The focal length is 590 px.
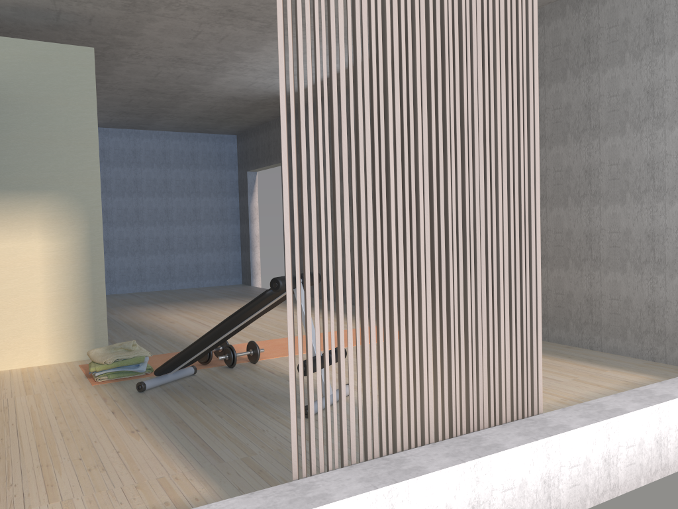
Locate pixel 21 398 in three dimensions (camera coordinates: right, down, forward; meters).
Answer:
(-1.99, 0.90, 3.68)

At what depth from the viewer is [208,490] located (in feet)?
7.53

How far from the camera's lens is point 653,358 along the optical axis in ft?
13.6

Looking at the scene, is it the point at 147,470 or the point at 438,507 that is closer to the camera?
the point at 438,507

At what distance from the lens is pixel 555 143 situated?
4770 mm

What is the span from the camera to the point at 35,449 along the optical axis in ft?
9.18

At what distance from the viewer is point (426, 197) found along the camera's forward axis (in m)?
2.01

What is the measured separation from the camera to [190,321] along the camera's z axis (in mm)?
6655

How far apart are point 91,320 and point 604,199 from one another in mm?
4136

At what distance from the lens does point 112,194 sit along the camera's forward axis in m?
9.79

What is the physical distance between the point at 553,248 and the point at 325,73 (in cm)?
358

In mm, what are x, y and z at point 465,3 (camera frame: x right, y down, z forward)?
(450, -895, 2097)

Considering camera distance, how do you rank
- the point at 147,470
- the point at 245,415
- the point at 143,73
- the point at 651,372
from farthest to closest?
the point at 143,73 > the point at 651,372 > the point at 245,415 > the point at 147,470

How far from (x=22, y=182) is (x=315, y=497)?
3906 millimetres

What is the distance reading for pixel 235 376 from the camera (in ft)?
13.3

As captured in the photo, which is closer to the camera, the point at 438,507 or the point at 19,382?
the point at 438,507

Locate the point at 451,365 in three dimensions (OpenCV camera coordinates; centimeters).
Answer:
(40, 39, 209)

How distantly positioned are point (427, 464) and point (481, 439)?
0.29m

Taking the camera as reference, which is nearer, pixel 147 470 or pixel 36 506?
pixel 36 506

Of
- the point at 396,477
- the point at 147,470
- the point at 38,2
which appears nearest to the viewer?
the point at 396,477

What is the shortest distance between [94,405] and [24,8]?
123 inches

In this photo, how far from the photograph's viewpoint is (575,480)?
6.97ft

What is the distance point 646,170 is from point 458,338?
9.09ft
